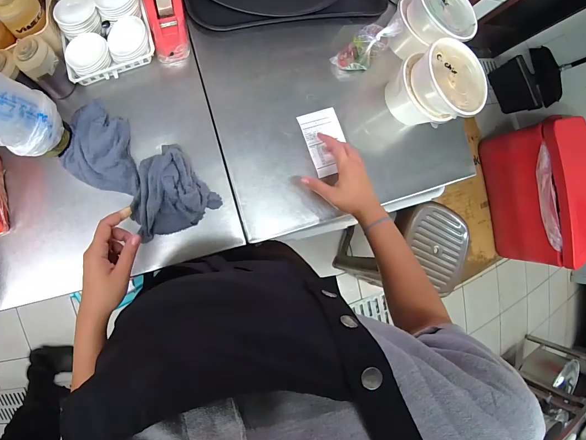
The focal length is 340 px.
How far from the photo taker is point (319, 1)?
23.95 inches

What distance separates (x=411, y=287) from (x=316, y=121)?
347mm

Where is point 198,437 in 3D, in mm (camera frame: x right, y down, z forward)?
(-50, 126, 163)

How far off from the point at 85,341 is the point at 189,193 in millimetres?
274

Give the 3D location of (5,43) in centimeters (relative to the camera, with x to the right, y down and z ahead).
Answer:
(-44.4, -29.4, 34.3)

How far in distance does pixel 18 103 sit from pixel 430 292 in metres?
0.589

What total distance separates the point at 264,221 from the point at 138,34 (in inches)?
15.38

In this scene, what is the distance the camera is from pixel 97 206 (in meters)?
0.503

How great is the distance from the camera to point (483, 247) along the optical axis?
1717 mm

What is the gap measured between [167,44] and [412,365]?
57.8 cm

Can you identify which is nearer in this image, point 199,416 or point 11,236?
point 199,416

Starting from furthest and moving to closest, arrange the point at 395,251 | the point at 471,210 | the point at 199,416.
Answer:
the point at 471,210 → the point at 395,251 → the point at 199,416

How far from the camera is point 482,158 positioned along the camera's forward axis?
1712 millimetres

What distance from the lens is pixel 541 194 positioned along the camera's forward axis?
126.2cm

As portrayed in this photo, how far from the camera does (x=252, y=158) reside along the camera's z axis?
586 millimetres

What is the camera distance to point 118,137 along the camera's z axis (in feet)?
1.632

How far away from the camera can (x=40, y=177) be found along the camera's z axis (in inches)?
18.64

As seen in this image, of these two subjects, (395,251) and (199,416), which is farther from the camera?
(395,251)

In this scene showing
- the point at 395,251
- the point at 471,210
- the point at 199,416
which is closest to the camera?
the point at 199,416

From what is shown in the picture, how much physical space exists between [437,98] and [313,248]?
0.988 meters

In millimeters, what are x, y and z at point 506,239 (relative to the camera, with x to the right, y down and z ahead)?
(1186, 100, 1615)

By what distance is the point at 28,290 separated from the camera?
1.534 ft
